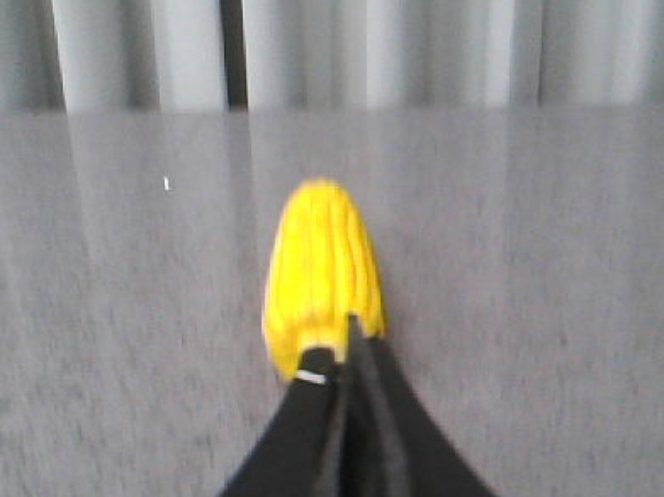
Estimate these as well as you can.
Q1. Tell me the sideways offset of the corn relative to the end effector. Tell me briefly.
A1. Looks like 0.9 centimeters to the left.

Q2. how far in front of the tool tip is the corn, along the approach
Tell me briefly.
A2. The corn: 21.9 centimeters.

